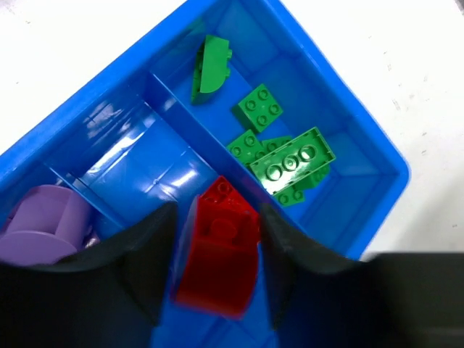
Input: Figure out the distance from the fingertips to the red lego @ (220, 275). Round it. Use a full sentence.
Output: The red lego @ (220, 275) lies roughly 4 centimeters from the fingertips.
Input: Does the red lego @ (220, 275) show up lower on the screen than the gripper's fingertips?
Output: Yes.
